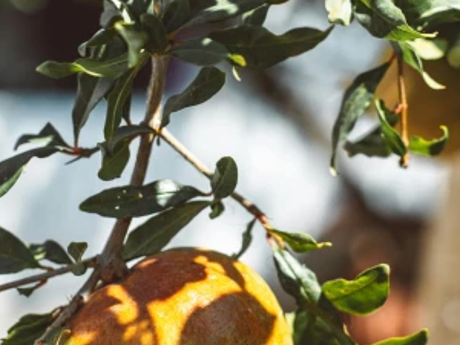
Query: From this vantage point, how far off is the fruit stem @ (x=138, y=170)?
Options: 57.1 centimeters | 28.4 centimeters | 114.9 centimeters | 14.1 centimeters
Result: 57.1 centimeters
